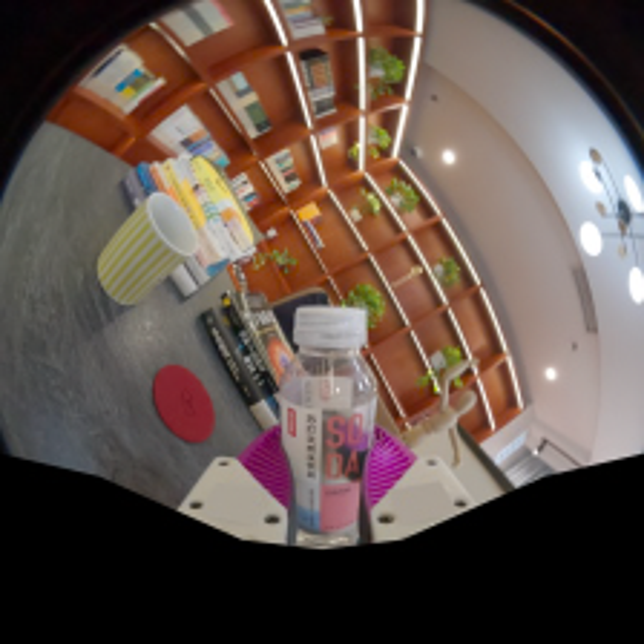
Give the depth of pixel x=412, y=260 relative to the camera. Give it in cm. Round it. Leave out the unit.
237
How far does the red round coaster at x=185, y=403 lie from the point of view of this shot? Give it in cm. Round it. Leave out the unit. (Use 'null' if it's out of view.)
22
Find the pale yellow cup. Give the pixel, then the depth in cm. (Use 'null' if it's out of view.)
x=145, y=248, 17 centimeters
